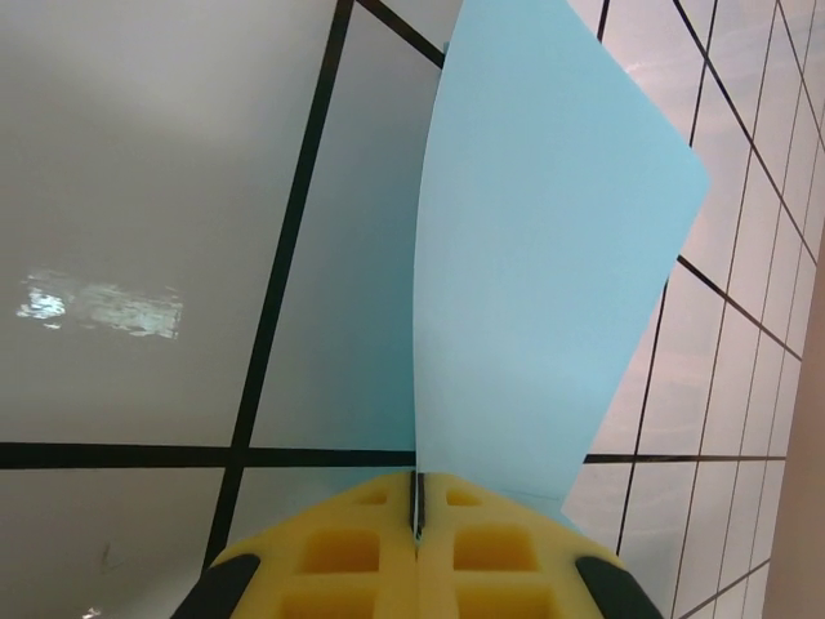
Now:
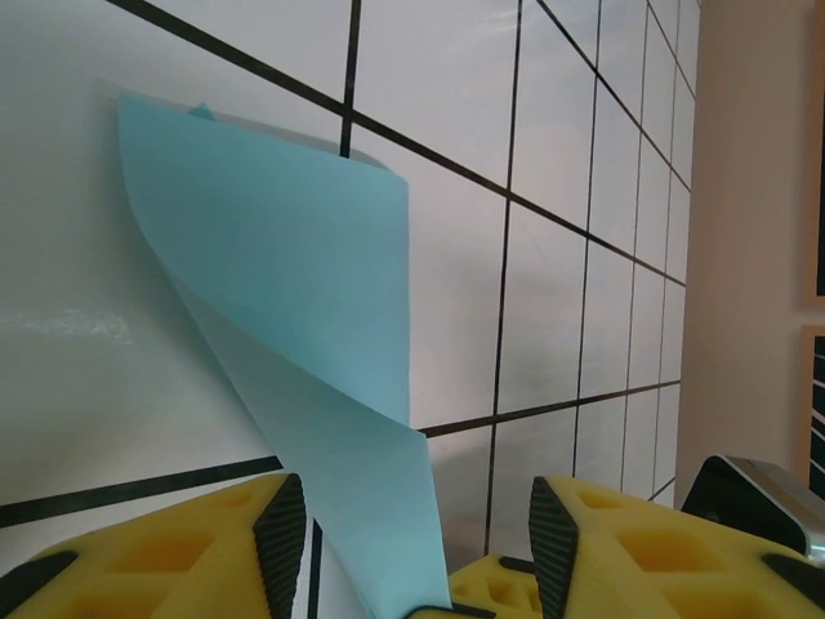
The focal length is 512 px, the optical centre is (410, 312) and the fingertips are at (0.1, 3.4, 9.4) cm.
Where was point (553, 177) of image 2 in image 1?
[705, 237]
